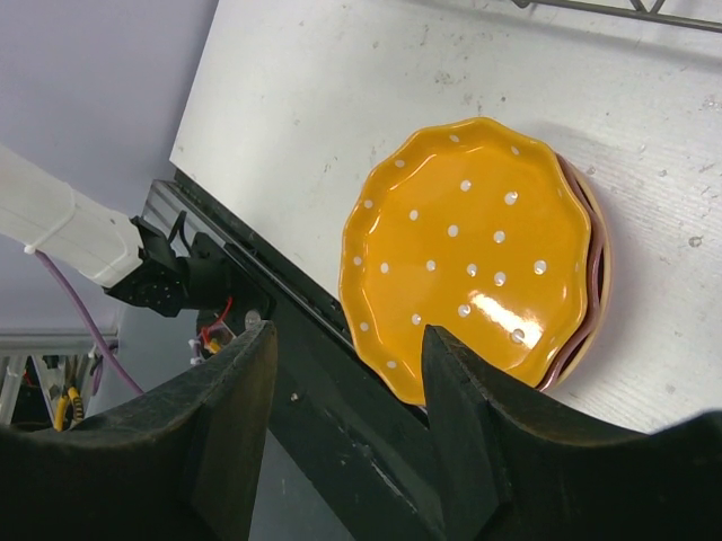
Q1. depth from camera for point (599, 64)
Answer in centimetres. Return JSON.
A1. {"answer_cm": 33.2}

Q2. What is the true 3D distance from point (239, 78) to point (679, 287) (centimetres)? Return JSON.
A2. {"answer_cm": 57.2}

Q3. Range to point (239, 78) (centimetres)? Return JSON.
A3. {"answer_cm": 65.2}

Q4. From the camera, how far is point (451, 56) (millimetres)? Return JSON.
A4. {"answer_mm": 418}

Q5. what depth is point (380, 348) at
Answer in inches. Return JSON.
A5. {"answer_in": 14.7}

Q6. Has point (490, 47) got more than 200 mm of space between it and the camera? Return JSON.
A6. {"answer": true}

